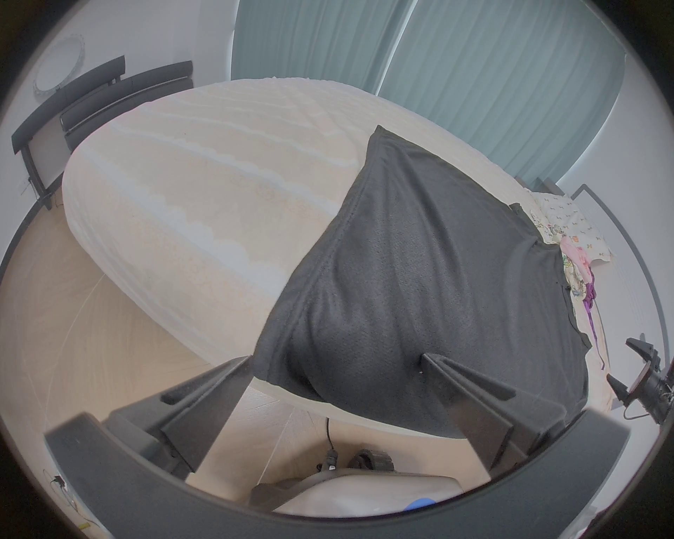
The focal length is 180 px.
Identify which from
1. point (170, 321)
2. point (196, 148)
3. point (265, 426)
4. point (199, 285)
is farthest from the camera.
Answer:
point (265, 426)

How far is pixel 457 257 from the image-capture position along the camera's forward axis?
14.7 centimetres

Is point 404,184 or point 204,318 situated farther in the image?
point 404,184

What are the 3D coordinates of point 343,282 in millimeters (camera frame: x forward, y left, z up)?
(109, -4, -8)

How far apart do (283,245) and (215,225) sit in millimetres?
49

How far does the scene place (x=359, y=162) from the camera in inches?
7.67

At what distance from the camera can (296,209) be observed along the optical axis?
0.129 meters

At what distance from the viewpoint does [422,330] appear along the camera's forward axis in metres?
0.104

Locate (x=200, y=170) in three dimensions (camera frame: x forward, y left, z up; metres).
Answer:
(0.127, 0.121, 0.088)

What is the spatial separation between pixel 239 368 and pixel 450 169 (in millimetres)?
415

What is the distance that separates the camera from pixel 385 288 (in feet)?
0.369

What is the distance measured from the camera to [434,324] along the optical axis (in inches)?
4.23

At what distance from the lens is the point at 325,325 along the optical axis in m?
0.093

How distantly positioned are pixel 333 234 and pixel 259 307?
67 mm

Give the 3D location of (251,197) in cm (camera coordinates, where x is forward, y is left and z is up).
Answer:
(12.4, 6.4, 5.5)

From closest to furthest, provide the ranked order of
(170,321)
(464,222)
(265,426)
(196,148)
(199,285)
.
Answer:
(199,285) < (170,321) < (196,148) < (464,222) < (265,426)

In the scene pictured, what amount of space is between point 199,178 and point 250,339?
0.452 feet

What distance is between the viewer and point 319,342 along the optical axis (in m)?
0.090

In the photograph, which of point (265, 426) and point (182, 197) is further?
point (265, 426)

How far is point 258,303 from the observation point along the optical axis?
93mm

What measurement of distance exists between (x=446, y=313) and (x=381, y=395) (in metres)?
0.070

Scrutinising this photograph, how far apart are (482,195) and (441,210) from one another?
20.0cm

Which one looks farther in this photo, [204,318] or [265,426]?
[265,426]
